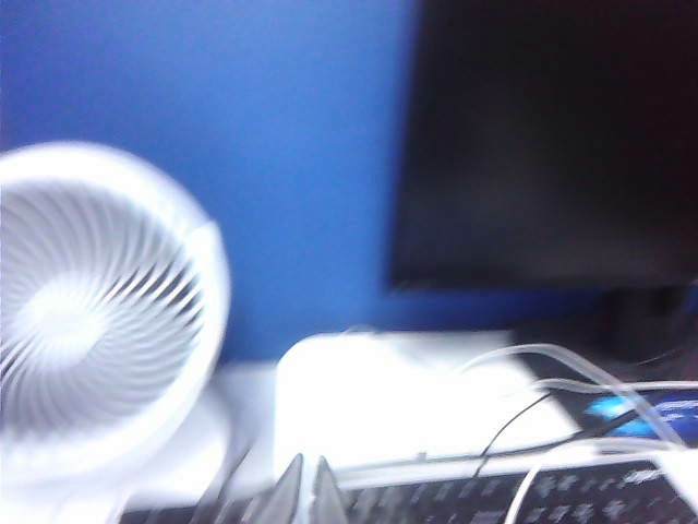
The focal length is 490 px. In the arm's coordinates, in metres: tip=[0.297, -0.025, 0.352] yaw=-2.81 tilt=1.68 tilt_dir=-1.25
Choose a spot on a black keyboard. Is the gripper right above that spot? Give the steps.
Black keyboard: at (626, 491)
Where the gripper would land: below the picture
Error right in the picture ≈ 0.221 m
Error up in the picture ≈ 0.225 m
Picture right, in the arm's axes = (cos(yaw), sin(yaw)) = (cos(-2.81), sin(-2.81)) = (-0.946, -0.326)
Picture up, in the arm's axes = (-sin(yaw), cos(yaw)) = (0.326, -0.946)
Move = error right · picture right + error up · picture up = 0.221 · (-0.946, -0.326) + 0.225 · (0.326, -0.946) = (-0.136, -0.285) m
Goal = tip + move = (0.297, -0.025) + (-0.136, -0.285) = (0.161, -0.310) m
Distance to move = √((-0.136)² + (-0.285)²) = 0.316 m
Lined up (within 0.02 m)? 0.316 ≥ 0.02, so no
